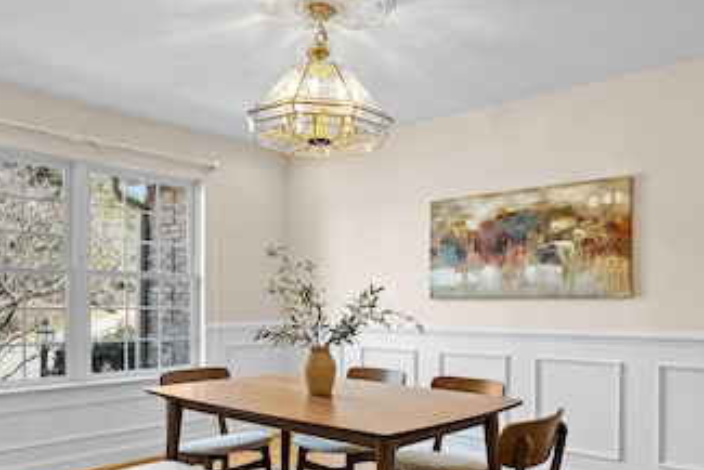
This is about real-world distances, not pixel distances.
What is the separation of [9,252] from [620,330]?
4023 millimetres

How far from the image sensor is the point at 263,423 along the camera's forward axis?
2506 millimetres

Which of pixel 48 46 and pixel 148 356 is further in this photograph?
pixel 148 356

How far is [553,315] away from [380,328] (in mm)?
1500

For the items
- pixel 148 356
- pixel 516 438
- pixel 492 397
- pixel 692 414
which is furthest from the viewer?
pixel 148 356

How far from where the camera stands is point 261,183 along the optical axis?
5750 mm

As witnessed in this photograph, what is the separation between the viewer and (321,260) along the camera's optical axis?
5.59 m

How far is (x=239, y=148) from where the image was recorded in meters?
5.60

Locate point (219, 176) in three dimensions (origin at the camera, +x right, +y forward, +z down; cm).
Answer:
(-109, 544, -46)

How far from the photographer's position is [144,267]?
5.05 m

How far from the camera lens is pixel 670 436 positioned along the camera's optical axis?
346 centimetres

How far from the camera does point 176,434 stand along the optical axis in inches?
119

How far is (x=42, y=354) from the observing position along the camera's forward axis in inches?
175

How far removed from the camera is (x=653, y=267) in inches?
145

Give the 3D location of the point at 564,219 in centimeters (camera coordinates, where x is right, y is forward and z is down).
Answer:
(141, 408, -9)

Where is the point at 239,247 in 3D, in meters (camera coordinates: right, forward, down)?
(-0.96, 5.52, 0.14)

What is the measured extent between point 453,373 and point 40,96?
3.43m

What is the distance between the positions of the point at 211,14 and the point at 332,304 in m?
2.85

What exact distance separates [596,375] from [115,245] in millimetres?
3590

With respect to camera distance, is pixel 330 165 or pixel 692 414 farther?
pixel 330 165

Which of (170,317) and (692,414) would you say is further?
(170,317)

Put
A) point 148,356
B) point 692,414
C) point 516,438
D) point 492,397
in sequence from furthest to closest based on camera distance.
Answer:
1. point 148,356
2. point 692,414
3. point 492,397
4. point 516,438

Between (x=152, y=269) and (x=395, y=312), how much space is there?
1946 millimetres
